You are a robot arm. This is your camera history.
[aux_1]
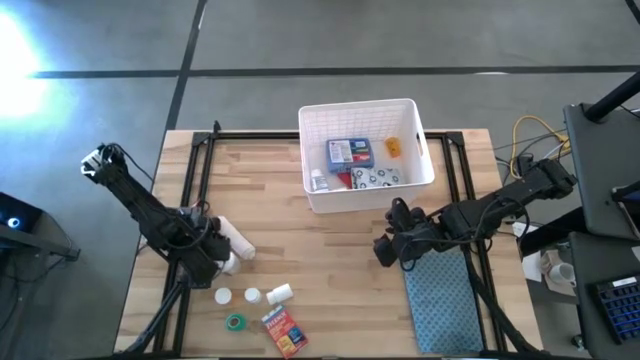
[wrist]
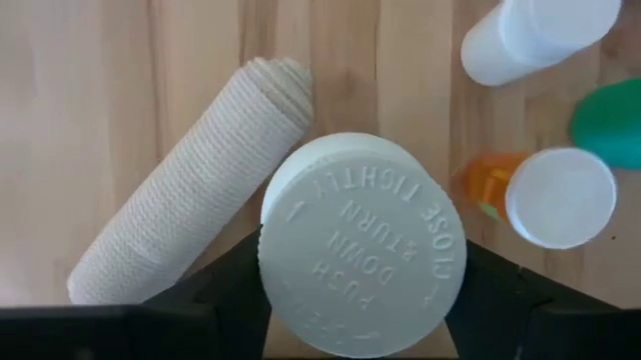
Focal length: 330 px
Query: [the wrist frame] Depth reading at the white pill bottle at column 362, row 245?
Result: ~0.076 metres
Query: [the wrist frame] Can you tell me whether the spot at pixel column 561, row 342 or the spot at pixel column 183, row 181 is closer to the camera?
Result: the spot at pixel column 561, row 342
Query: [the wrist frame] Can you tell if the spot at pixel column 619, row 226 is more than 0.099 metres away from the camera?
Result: yes
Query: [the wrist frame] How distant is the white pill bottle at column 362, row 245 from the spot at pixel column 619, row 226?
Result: ~0.209 metres
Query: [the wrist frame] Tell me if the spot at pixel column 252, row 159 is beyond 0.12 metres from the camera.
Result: yes
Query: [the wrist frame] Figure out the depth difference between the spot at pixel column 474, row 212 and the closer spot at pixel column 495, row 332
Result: ~0.128 metres
